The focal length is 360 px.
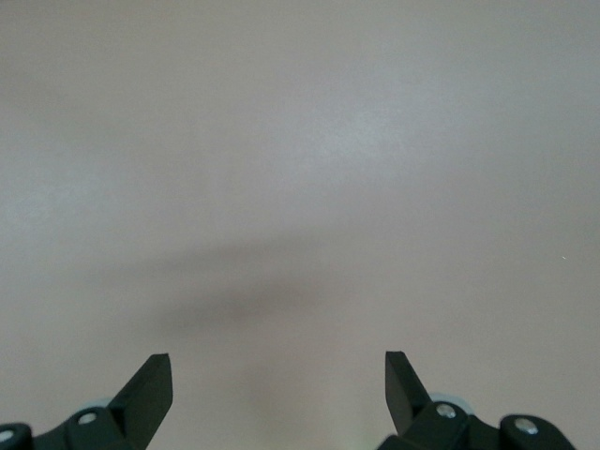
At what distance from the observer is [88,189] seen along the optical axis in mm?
610

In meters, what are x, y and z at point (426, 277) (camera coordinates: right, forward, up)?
(0.212, 0.621, -0.088)

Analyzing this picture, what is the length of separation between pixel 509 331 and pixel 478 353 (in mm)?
66

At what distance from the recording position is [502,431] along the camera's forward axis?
0.097 m

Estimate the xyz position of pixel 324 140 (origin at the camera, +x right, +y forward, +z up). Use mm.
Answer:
(37, 599, 142)

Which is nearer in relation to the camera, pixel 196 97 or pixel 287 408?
pixel 196 97

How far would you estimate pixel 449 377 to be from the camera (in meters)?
0.640

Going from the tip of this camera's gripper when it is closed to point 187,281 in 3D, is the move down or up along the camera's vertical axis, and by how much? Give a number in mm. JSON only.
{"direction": "down", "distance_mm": 36}

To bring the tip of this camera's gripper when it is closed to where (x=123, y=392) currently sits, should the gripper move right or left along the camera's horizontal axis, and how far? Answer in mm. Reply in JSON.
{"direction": "left", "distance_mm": 49}

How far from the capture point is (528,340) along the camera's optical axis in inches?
24.77

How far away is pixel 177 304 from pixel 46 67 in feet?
1.469

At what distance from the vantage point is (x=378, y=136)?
0.595m

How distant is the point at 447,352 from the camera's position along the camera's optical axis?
2.084ft

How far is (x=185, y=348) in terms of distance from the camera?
0.643 meters

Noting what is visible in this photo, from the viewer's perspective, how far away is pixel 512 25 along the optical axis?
1.867 feet

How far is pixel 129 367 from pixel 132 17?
23.44 inches

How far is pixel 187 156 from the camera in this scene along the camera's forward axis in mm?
602

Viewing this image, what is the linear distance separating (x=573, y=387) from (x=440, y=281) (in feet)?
1.019

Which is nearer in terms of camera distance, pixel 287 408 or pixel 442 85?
pixel 442 85

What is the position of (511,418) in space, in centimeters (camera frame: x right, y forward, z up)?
(5.7, 9.8, -5.3)

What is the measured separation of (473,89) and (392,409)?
1.919 feet

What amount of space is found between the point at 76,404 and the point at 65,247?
289 mm

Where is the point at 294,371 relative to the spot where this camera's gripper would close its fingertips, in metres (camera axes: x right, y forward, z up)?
(-0.003, 0.484, -0.200)

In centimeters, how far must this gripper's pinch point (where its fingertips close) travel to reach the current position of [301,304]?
47.4
